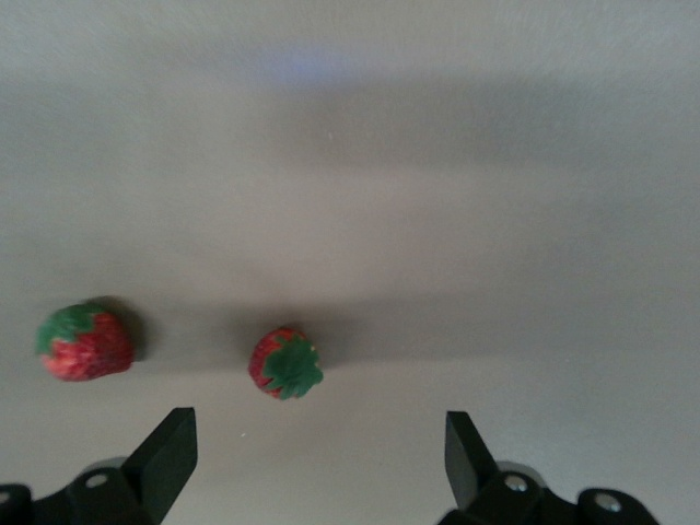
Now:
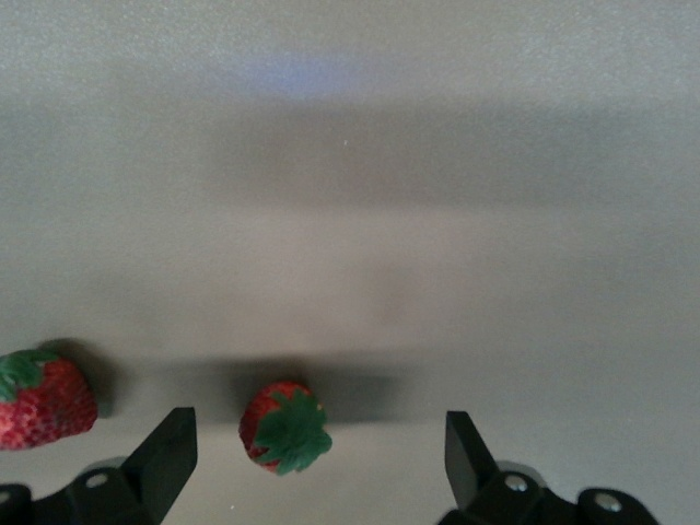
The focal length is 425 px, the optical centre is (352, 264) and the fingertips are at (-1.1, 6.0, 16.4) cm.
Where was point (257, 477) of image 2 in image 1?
[264, 403]
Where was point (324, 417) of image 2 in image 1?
[316, 356]
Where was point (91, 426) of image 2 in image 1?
[130, 366]
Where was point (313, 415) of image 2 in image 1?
[308, 354]
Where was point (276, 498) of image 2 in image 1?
[279, 423]
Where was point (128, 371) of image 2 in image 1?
[157, 321]
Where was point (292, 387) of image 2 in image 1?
[291, 332]
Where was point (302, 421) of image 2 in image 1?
[299, 358]
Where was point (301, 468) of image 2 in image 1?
[299, 395]
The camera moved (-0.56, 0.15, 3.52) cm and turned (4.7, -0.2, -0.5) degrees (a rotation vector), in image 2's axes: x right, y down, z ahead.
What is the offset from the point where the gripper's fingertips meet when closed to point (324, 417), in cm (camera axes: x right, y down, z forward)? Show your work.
Same point in image 1: (316, 356)
Lens distortion: small
Without the rotation = (316, 356) rotated by (-4.7, 0.2, 0.5) degrees = (316, 393)
Parallax in y = 393 - 417 = -24 px
Pixels from centre = 393 - 264 = 129 px
Depth = (focal length · move down - pixels from centre · move ahead) / parallax = (425 · 0.15 - 129 · 3.52) / (-24) = (63.75 - 454.08) / (-24) = -390.33 / (-24) = 16.3 cm
Right of the camera = (x - centre x) · depth / focal length = (324 - 352) · 16.3 / 425 = -1.1 cm
Down from the camera = (y - centre y) · depth / focal length = (417 - 264) · 16.3 / 425 = 5.9 cm
Offset = (right, down, depth) - fingertips = (-1.1, 5.9, 16.3) - (-1.1, 6.0, 16.4) = (0.0, -0.1, -0.1) cm
Would the fingertips close on that exact spot? yes
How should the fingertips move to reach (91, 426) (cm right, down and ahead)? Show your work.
Same point in image 1: (130, 366)
Lens distortion: small
Without the rotation = (130, 366) rotated by (-4.7, 0.2, 0.5) degrees = (126, 401)
Parallax in x = 126 - 91 = 35 px
Pixels from centre = 126 - 352 = -226 px
Depth = (focal length · move right - pixels from centre · move ahead) / parallax = (425 · (-0.56) - (-226) · 3.52) / 35 = (-238 - (-795.52)) / 35 = 557.52 / 35 = 15.9 cm
Right of the camera = (x - centre x) · depth / focal length = (91 - 352) · 15.9 / 425 = -9.8 cm
Down from the camera = (y - centre y) · depth / focal length = (426 - 264) · 15.9 / 425 = 6.1 cm
Offset = (right, down, depth) - fingertips = (-9.8, 6.1, 15.9) - (-1.1, 6.0, 16.4) = (-8.7, 0.1, -0.5) cm
Would the fingertips close on that exact spot? no
